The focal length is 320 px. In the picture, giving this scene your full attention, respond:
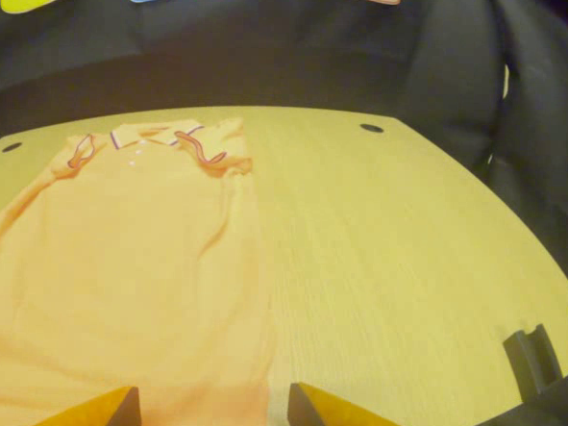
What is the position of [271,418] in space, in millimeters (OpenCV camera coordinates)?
(0, 143, 152)

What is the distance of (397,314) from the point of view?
0.782 ft

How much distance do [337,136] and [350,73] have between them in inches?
10.30

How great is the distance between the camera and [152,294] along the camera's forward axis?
0.223 m

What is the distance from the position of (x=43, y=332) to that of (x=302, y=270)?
0.747 ft

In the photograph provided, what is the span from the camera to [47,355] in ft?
0.493

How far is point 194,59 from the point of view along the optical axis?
2.005 feet

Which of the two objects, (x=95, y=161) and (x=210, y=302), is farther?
(x=95, y=161)

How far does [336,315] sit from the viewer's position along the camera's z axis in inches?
9.09

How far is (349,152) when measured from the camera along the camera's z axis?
20.40 inches

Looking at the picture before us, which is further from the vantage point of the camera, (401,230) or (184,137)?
(184,137)

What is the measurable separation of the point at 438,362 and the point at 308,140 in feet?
1.462

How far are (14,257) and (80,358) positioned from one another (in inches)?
6.36

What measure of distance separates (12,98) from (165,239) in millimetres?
745

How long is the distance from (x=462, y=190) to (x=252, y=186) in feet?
1.173

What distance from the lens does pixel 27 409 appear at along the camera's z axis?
0.109m

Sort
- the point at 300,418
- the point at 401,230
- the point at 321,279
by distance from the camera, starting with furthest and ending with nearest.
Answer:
the point at 401,230 > the point at 321,279 > the point at 300,418

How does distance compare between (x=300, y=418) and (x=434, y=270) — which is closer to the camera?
(x=300, y=418)

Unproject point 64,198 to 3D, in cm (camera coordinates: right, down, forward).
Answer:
(-27.1, -3.3, 31.8)

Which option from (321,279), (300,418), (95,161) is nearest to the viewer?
(300,418)

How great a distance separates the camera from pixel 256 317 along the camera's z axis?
8.63 inches

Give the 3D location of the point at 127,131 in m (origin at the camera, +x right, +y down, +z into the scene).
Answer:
(-0.284, -0.189, 0.516)

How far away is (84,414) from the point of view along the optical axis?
78mm
